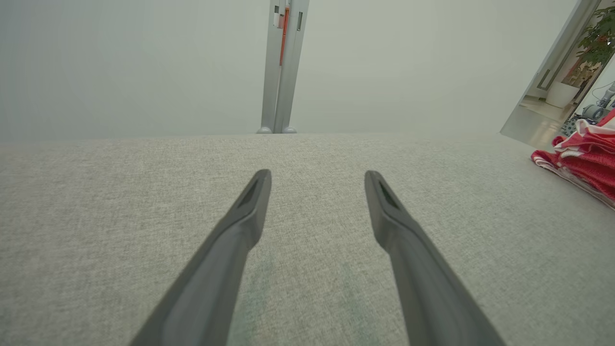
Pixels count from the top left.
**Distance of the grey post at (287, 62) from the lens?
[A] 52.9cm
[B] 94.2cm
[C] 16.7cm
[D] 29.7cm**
[A]

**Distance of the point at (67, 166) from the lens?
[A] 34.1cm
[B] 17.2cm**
[B]

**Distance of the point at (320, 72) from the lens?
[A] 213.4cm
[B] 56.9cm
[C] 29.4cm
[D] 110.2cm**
[B]

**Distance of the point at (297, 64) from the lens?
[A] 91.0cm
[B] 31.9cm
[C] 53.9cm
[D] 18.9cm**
[C]

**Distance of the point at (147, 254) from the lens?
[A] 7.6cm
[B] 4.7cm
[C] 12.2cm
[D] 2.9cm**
[C]

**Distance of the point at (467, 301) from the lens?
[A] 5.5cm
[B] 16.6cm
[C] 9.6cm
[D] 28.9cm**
[A]

